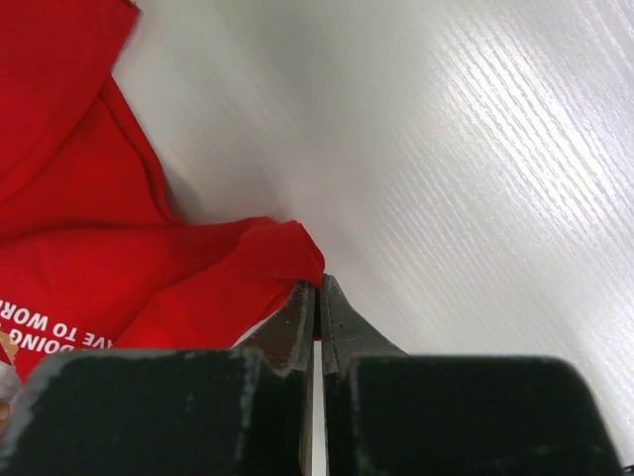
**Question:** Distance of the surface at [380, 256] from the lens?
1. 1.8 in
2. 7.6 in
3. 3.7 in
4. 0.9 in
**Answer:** 2. 7.6 in

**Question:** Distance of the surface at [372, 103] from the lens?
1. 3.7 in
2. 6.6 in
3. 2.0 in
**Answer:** 2. 6.6 in

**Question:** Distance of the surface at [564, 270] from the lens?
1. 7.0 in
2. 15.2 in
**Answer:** 1. 7.0 in

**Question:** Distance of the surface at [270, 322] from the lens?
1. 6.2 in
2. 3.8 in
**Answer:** 2. 3.8 in

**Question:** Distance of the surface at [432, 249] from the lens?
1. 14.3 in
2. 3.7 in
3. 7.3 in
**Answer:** 3. 7.3 in

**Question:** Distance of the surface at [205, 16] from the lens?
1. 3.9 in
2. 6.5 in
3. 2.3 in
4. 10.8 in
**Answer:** 2. 6.5 in

